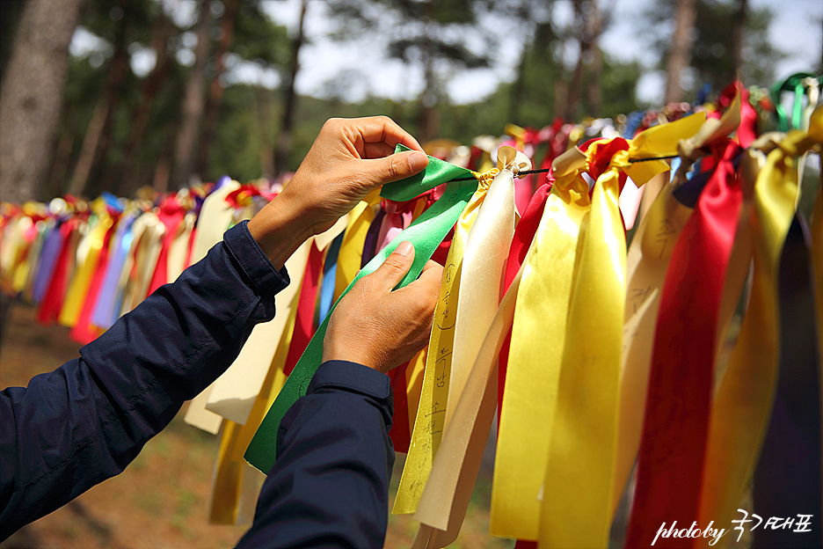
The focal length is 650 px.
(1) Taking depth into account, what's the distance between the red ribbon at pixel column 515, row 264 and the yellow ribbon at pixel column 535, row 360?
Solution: Approximately 12.8 cm
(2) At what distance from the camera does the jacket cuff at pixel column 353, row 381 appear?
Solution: Approximately 59.1 cm
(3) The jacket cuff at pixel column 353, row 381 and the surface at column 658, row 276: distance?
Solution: Approximately 30.4 cm
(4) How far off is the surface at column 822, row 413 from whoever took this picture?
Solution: Approximately 53.2 cm
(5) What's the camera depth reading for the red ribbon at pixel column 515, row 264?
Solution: Approximately 71.2 cm
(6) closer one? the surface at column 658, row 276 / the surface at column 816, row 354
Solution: The surface at column 816, row 354
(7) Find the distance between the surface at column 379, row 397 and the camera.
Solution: Approximately 59.4 cm
